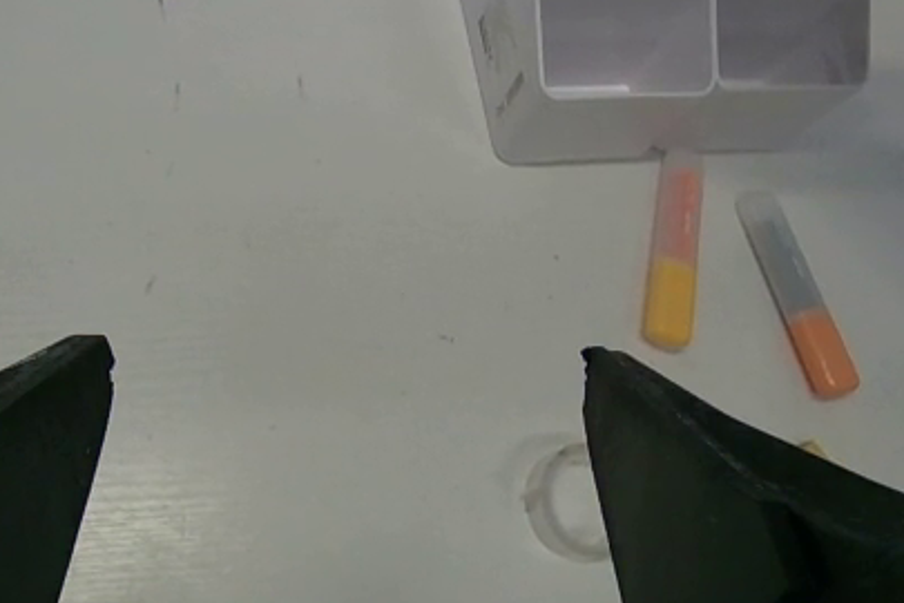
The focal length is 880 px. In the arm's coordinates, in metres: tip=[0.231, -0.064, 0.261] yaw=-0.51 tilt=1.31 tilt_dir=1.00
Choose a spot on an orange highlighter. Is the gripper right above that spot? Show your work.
Orange highlighter: at (815, 336)
Where the gripper would land: (233, 534)
Offset right in the image ≈ 0.290 m
Offset up in the image ≈ 0.107 m
Image right, in the arm's axes = (cos(yaw), sin(yaw)) = (cos(-0.51), sin(-0.51)) = (0.873, -0.488)
Image up, in the arm's axes = (-sin(yaw), cos(yaw)) = (0.488, 0.873)
Move = offset right × image right + offset up × image up = 0.290 × (0.873, -0.488) + 0.107 × (0.488, 0.873) = (0.305, -0.048) m
Target = tip + move = (0.231, -0.064) + (0.305, -0.048) = (0.536, -0.112) m
Distance to move = √(0.305² + (-0.048)²) = 0.309 m
Lined up (within 0.02 m)? 0.309 ≥ 0.02, so no
